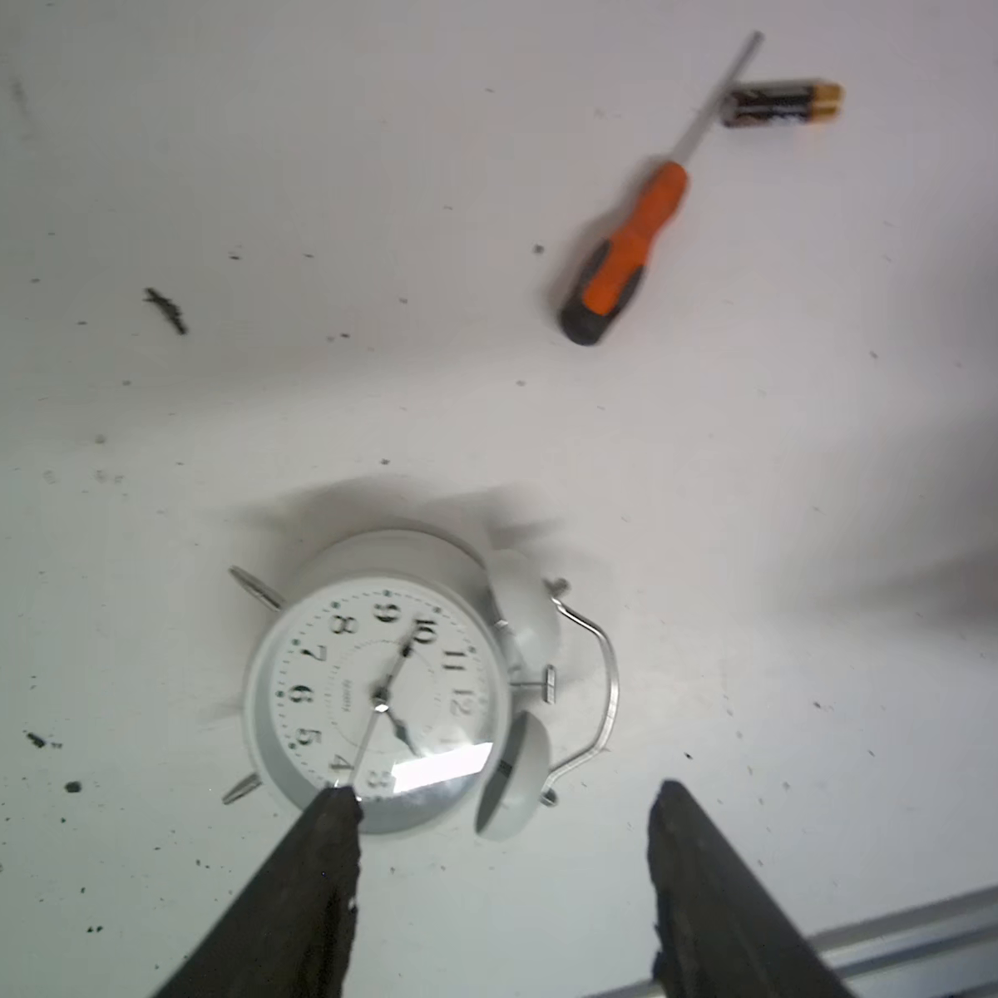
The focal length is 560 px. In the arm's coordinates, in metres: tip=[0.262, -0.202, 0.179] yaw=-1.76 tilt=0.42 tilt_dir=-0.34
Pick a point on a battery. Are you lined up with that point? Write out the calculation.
Battery: at (777, 101)
Where the gripper would land: (483, 612)
Gap right in the image ~ 0.135 m
Gap up in the image ~ 0.205 m
Image right, in the arm's axes = (cos(yaw), sin(yaw)) = (cos(-1.76), sin(-1.76)) = (-0.188, -0.982)
Image up, in the arm's axes = (-sin(yaw), cos(yaw)) = (0.982, -0.188)
Move = gap right * image right + gap up * image up = 0.135 * (-0.188, -0.982) + 0.205 * (0.982, -0.188) = (0.176, -0.171) m
Goal = tip + move = (0.262, -0.202) + (0.176, -0.171) = (0.438, -0.373) m
Distance to move = sqrt(0.176**2 + (-0.171)**2) = 0.245 m
Lined up (within 0.02 m)? 0.245 >= 0.02, so no
